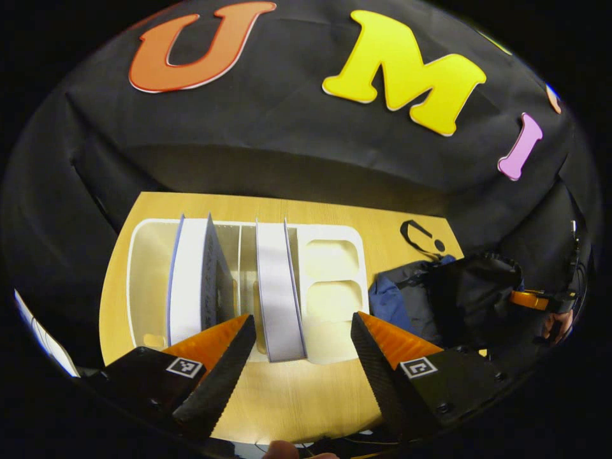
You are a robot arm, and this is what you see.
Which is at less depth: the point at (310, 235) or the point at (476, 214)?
The point at (310, 235), it seems.
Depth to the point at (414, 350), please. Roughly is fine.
Roughly 8 cm.
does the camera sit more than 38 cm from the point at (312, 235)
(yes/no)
no
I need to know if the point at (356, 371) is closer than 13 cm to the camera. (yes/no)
no
